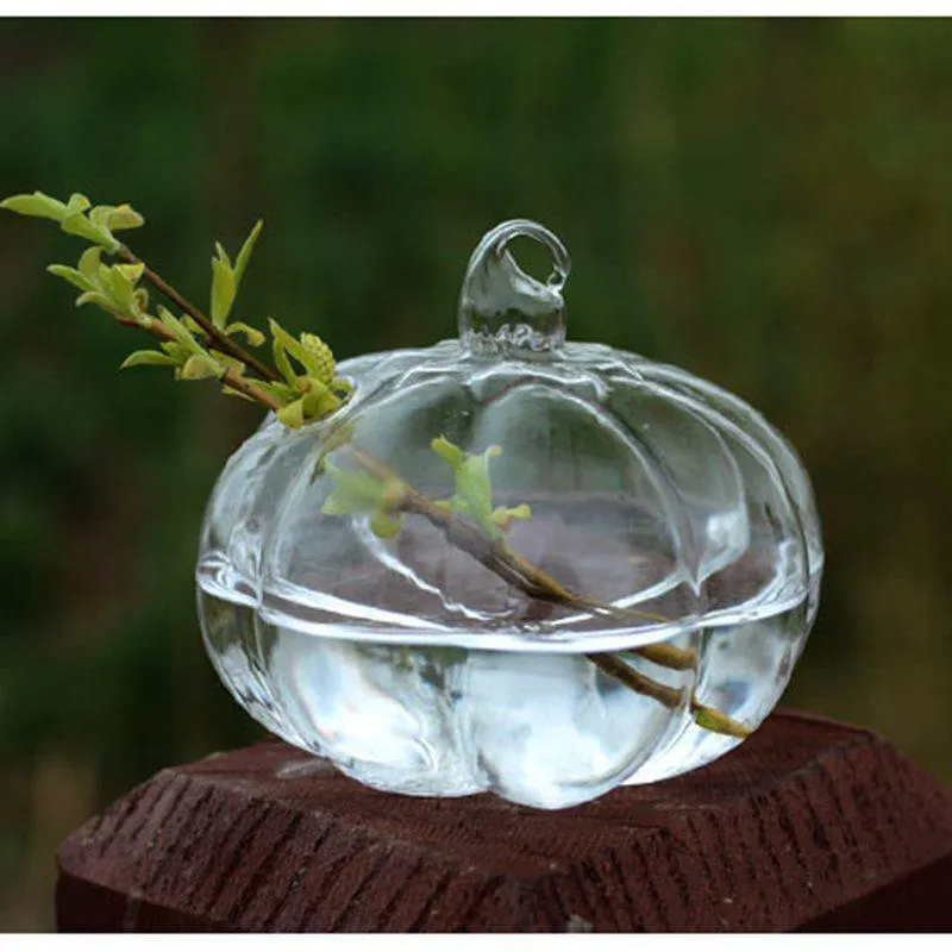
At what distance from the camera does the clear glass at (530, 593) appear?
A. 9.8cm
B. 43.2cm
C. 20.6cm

B. 43.2cm

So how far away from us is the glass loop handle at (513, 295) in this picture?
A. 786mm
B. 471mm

B. 471mm

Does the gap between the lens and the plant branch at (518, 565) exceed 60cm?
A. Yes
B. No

B. No

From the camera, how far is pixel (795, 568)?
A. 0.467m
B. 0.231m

A. 0.467m

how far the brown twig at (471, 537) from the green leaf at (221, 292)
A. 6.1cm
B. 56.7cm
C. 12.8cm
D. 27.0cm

A. 6.1cm

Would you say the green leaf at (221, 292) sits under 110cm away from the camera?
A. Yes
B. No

A. Yes

